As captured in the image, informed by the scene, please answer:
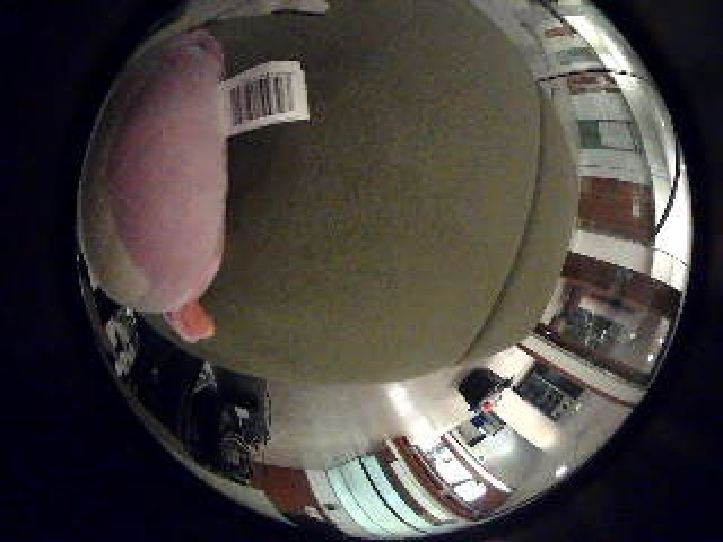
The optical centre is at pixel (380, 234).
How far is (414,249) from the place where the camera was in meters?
0.143

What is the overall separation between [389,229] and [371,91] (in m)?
0.106

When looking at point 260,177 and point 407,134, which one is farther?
point 407,134

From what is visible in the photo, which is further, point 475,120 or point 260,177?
point 475,120

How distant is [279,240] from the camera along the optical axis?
0.099m

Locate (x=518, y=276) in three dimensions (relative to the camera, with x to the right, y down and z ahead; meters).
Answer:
(0.248, 0.085, 0.250)

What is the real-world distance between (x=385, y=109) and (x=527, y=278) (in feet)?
1.288

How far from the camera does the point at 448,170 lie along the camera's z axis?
0.467 feet

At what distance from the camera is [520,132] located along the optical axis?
0.623 ft

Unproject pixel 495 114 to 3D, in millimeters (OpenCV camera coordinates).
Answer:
(143, -147, 160)

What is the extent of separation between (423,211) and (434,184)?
2.6 centimetres

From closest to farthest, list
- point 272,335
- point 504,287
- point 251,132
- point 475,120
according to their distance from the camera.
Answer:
1. point 251,132
2. point 272,335
3. point 475,120
4. point 504,287

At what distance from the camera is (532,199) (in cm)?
23.0

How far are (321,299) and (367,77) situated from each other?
6.71 inches

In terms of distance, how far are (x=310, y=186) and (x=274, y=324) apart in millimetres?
109

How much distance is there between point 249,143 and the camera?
0.078 meters

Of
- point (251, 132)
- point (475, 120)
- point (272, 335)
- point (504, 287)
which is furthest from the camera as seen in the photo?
point (504, 287)

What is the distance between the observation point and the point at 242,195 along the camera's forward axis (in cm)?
8.3

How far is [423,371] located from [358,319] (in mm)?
171

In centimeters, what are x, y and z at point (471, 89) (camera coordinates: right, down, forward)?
(9.9, -15.8, 13.9)

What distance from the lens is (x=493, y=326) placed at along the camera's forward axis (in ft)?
0.835

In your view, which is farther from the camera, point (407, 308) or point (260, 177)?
point (407, 308)

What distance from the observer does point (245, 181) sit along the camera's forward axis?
0.269ft
